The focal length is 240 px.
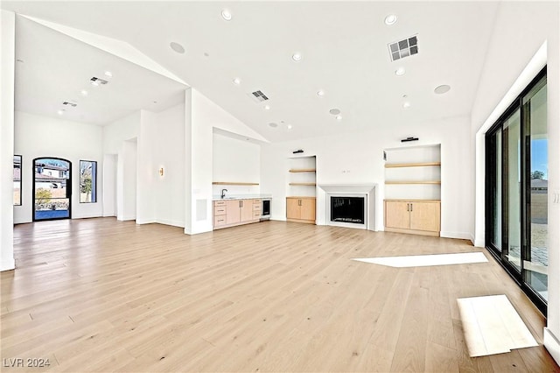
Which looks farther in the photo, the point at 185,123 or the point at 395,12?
the point at 185,123

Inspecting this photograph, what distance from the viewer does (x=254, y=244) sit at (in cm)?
483

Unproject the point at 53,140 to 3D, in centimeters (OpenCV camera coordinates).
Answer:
(-806, -164, 842)

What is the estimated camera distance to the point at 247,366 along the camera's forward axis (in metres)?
1.48

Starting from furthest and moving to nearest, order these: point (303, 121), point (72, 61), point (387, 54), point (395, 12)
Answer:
1. point (303, 121)
2. point (72, 61)
3. point (387, 54)
4. point (395, 12)

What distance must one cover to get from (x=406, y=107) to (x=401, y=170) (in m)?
1.81

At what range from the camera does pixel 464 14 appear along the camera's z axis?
3.28 meters

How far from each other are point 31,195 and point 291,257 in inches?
369

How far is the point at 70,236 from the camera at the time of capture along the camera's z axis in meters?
5.58

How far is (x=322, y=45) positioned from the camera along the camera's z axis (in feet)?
13.6

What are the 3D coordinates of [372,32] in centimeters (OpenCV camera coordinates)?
(146, -243, 374)

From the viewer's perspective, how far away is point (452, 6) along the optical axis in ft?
10.5

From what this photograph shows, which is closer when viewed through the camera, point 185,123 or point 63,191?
point 185,123

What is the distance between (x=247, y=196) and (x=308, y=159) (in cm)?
251

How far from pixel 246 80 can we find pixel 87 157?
7829 millimetres

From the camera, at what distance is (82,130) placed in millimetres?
9078

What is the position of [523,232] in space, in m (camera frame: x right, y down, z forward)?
(2.93, 0.55, 2.84)

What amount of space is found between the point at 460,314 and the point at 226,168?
7046 millimetres

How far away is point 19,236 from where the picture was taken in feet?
18.2

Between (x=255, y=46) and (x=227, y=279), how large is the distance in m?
4.02

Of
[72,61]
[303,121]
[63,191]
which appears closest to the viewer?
[72,61]

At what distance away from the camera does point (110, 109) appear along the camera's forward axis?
7691 mm

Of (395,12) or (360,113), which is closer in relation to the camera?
(395,12)
